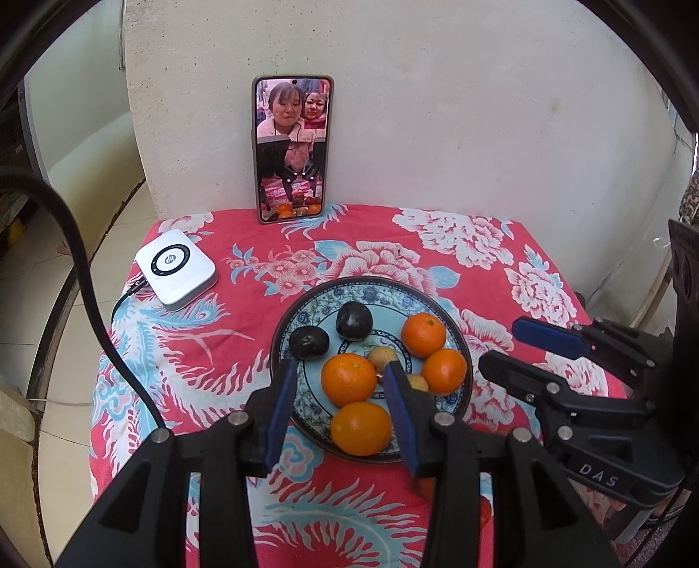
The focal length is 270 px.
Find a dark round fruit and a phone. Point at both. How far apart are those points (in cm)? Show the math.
Dark round fruit: at (355, 322), depth: about 18.8 cm
Phone: at (289, 107), depth: about 19.8 cm
Gap in the image plane: about 20.1 cm
Depth gap = 19.8 - 18.8 = 1.0 cm
Distance = sqrt(gap in the image plane^2 + depth gap^2) = sqrt(20.1^2 + 1.0^2) = 20.1 cm
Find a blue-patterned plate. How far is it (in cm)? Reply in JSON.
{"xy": [392, 300], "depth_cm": 22.6}
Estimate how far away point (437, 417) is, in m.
0.08
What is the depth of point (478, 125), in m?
0.24
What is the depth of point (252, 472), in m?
0.07
